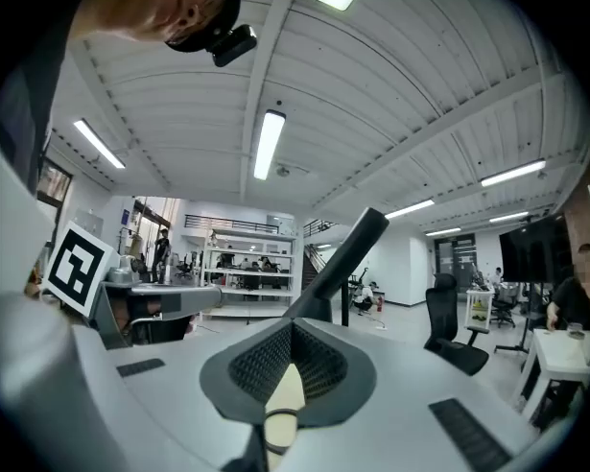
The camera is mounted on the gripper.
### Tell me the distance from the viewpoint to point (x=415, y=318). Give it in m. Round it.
2.8 m

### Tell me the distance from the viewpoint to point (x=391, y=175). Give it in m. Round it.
2.4 m

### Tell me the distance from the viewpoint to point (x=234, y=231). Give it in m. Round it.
3.0 m

